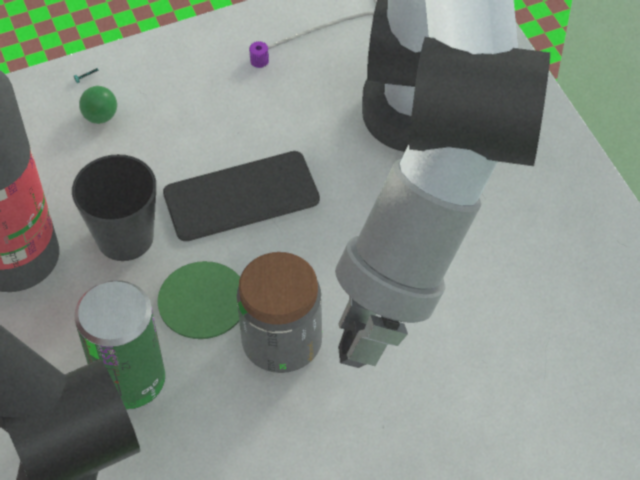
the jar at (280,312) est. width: 7 cm
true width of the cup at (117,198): 7 cm
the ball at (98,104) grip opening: 4 cm
